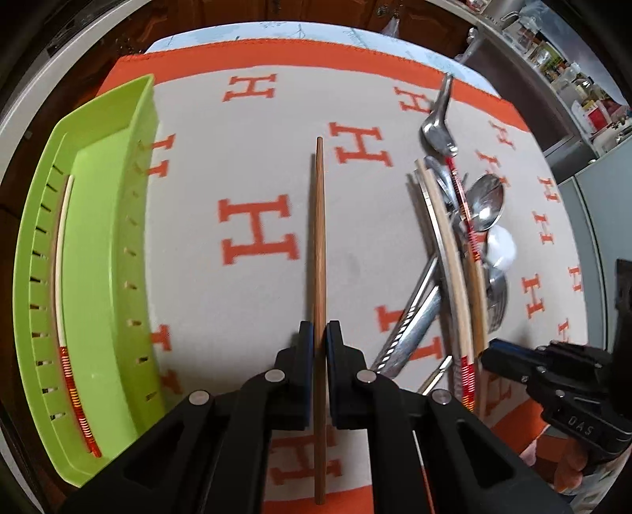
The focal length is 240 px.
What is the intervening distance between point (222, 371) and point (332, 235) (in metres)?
0.109

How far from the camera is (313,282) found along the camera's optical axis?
147mm

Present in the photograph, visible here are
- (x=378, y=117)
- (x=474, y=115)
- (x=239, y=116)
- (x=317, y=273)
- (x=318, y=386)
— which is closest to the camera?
(x=318, y=386)

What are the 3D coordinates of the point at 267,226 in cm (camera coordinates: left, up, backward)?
(3.0, 2.6, -15.0)

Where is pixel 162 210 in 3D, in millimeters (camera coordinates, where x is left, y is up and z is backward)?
(106, 40, -141)

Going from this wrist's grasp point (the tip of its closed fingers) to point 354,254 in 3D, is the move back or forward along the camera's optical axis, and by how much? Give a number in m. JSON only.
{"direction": "forward", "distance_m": 0.025}

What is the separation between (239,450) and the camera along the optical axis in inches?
1.81

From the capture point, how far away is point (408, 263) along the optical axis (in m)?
0.161

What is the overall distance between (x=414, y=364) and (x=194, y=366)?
0.142 meters

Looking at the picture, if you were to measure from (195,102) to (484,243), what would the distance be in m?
0.292

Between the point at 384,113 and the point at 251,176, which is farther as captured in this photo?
the point at 384,113

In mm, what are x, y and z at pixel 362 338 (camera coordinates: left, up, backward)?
(-29, -43, -144)

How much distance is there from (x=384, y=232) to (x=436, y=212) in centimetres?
4.3

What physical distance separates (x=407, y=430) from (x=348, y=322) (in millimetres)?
94

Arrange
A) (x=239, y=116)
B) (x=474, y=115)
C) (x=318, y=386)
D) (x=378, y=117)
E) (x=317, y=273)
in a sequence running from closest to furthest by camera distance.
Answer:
(x=318, y=386)
(x=317, y=273)
(x=239, y=116)
(x=378, y=117)
(x=474, y=115)

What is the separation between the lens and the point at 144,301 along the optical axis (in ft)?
0.403

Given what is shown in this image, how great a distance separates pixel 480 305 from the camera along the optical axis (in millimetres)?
149

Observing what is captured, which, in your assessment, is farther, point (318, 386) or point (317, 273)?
point (317, 273)

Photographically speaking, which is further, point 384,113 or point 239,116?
point 384,113

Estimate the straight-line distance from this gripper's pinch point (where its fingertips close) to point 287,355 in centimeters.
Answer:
3.6

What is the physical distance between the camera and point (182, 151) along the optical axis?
0.501 ft

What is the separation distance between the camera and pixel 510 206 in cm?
20.2

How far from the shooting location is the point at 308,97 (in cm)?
18.3

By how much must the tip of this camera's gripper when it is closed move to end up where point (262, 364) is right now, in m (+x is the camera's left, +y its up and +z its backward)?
(0.031, -0.022, -0.001)

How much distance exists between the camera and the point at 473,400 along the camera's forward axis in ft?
0.445

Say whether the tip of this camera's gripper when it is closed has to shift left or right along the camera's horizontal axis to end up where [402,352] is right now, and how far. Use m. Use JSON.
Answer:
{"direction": "right", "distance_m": 0.057}

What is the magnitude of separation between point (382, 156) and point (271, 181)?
9.3 centimetres
